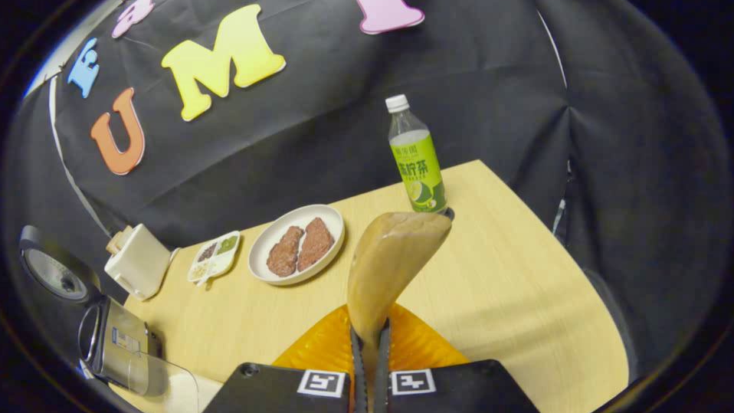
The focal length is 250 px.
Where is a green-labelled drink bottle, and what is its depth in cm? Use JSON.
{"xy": [416, 156], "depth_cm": 31.1}
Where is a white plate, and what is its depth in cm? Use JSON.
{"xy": [296, 243], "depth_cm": 43.8}
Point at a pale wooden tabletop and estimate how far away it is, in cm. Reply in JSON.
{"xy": [502, 286], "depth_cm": 23.3}
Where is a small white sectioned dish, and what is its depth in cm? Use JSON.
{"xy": [215, 254], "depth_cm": 50.3}
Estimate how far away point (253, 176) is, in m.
0.620
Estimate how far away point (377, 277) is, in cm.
9.2
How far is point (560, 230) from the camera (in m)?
0.735
